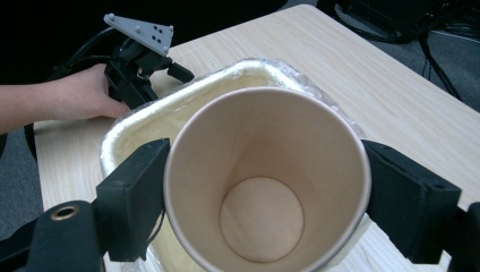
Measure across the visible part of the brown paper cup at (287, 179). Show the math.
Real size ≈ 6.7 cm
Edge pixels: (165, 179), (369, 179)
Size in the image = 369 − 165 = 204 px
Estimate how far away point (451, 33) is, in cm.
159.5
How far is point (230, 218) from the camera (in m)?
0.149
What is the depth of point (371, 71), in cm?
43.6
